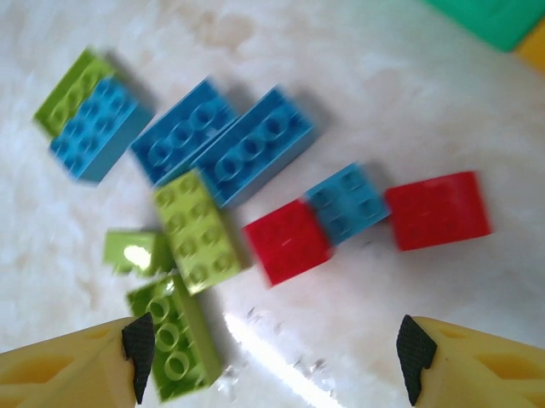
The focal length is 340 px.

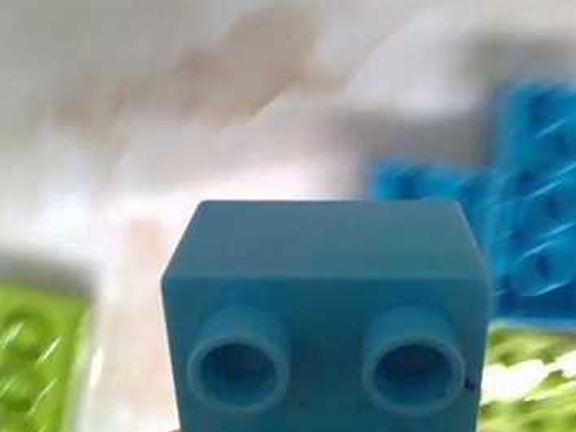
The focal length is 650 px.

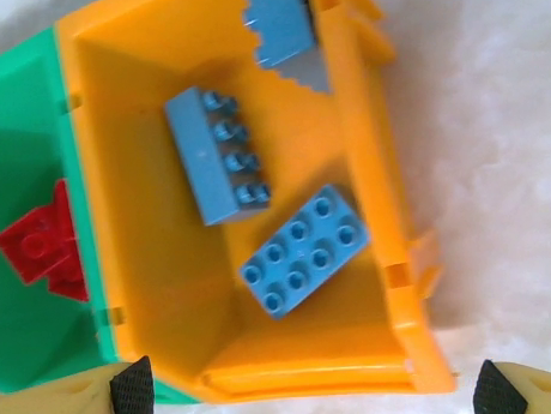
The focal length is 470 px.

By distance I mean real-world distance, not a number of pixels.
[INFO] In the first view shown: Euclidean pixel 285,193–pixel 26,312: 8 inches
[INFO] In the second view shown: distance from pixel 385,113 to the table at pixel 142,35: 3 inches
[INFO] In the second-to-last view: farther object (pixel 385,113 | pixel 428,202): pixel 385,113
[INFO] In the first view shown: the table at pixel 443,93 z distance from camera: 7 inches
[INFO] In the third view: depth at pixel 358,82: 6 inches
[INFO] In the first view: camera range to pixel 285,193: 8 inches
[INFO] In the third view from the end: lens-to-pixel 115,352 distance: 3 inches
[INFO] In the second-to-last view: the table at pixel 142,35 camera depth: 7 inches
